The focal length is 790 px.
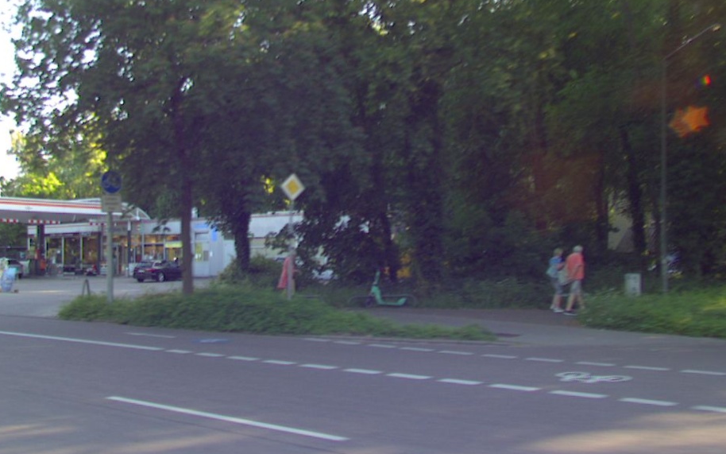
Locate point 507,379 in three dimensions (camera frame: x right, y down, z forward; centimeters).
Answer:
(168, 177, 982)

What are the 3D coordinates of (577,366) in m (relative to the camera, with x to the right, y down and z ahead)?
(2.87, 1.85, 11.39)

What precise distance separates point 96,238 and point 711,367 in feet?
178

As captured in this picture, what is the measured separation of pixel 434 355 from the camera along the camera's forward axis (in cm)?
1249

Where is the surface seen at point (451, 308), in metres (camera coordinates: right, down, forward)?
(2.33, 2.17, 22.24)

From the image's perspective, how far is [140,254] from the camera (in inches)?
2313

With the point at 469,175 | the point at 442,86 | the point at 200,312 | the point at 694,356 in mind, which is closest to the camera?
the point at 694,356

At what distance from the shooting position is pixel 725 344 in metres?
15.5

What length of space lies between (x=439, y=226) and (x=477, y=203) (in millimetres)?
8468

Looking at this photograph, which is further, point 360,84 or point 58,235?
point 58,235

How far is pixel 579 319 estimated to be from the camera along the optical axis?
64.0 ft

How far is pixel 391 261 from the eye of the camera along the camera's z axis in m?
26.5

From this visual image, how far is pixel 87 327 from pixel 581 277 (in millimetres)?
12467

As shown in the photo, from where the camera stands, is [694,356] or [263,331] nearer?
[694,356]

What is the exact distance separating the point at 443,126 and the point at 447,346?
1071 cm

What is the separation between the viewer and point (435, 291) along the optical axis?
24.0 meters

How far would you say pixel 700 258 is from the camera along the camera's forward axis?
27454 mm

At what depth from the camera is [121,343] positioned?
13.5m

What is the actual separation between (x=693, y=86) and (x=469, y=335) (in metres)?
16.8

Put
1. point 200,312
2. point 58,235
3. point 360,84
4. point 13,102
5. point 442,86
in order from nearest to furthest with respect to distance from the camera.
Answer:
point 13,102 → point 200,312 → point 360,84 → point 442,86 → point 58,235

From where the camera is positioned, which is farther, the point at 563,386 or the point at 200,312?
the point at 200,312

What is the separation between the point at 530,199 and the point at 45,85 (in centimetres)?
2041

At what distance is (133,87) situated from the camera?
17.0 m
